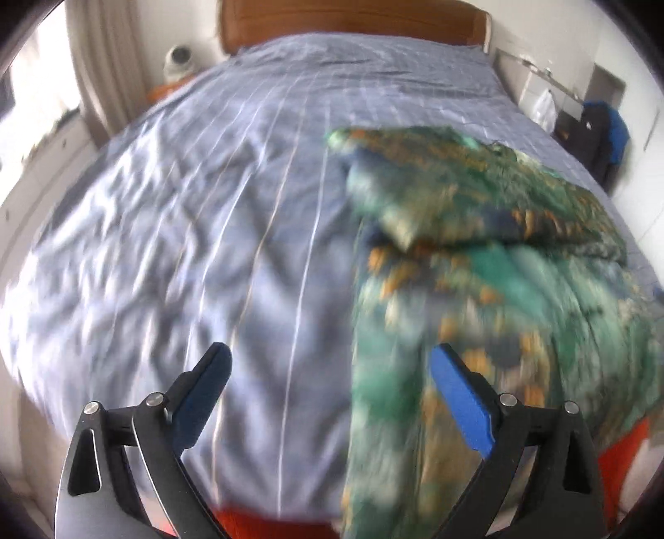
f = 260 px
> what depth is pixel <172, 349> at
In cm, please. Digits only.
18.3
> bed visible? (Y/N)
Y
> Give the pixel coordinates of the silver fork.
No silver fork in view
